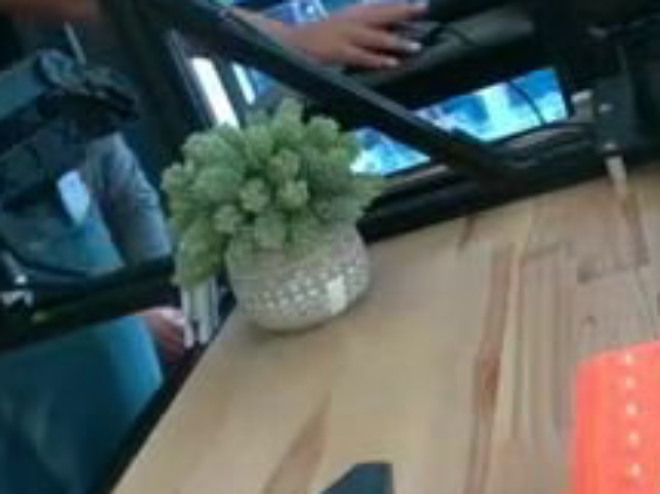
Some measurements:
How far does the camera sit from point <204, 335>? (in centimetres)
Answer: 74 cm
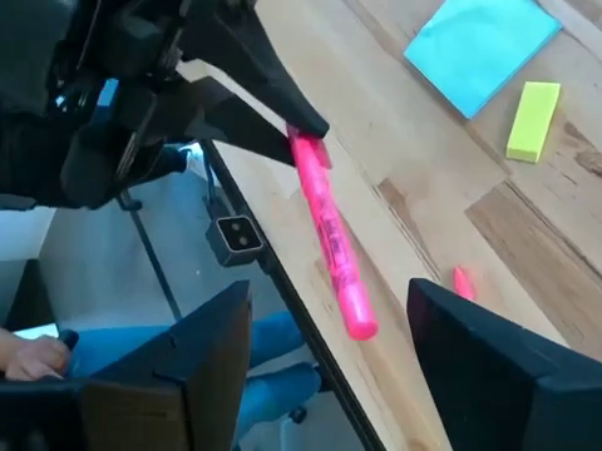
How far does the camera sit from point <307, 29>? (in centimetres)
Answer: 39 cm
